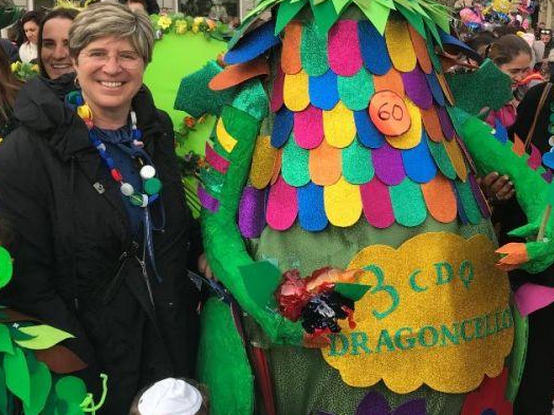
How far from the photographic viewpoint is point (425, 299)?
5.88 feet

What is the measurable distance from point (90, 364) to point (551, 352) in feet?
4.50

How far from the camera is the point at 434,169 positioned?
72.9 inches

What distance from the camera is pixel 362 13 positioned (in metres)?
1.86

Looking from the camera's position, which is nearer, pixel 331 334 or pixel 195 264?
pixel 331 334

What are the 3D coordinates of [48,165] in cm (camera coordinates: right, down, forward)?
(-55, -10, 188)

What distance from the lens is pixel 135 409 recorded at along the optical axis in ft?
5.65

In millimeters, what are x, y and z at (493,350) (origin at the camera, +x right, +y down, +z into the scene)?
(548, 362, 1907)

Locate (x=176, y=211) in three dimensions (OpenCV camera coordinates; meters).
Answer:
(-0.26, 0.01, 2.01)

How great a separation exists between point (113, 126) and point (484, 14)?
20.7 ft

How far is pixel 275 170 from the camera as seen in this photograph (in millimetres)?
1899

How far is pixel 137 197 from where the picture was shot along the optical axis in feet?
6.33

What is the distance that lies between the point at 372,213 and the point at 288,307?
1.05 feet

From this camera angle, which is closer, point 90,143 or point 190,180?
point 90,143

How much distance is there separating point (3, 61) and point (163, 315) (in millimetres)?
946

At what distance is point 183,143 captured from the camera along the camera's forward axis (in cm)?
232

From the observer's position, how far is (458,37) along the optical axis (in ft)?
6.83

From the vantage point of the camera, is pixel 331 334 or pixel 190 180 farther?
pixel 190 180

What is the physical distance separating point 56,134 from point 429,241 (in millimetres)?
931

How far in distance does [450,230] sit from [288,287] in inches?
18.3

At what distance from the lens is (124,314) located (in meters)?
1.92
